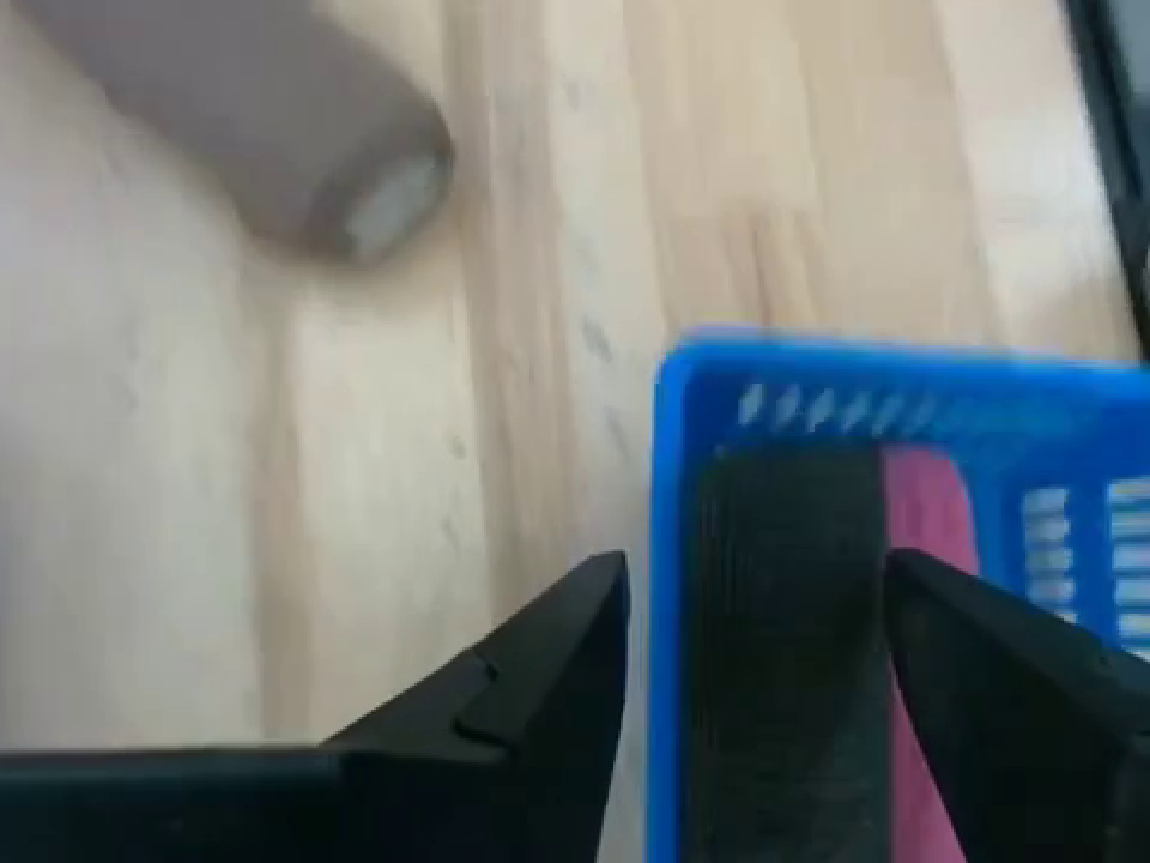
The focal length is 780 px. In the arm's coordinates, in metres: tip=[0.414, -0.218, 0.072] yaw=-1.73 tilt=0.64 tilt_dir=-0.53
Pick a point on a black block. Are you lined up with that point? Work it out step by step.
Black block: at (782, 648)
Spot straight below the gripper: (734, 580)
Error right in the image ≈ 0.007 m
Error up in the image ≈ -0.011 m
Image right, in the arm's axes = (cos(yaw), sin(yaw)) = (cos(-1.73), sin(-1.73)) = (-0.159, -0.987)
Image up, in the arm's axes = (-sin(yaw), cos(yaw)) = (0.987, -0.159)
Move = error right × image right + error up × image up = 0.007 × (-0.159, -0.987) + (-0.011) × (0.987, -0.159) = (-0.012, -0.005) m
New position = tip + move = (0.414, -0.218) + (-0.012, -0.005) = (0.402, -0.223) m
Distance to move = √((-0.012)² + (-0.005)²) = 0.013 m
Lined up (within 0.02 m)? 0.013 < 0.02, so yes
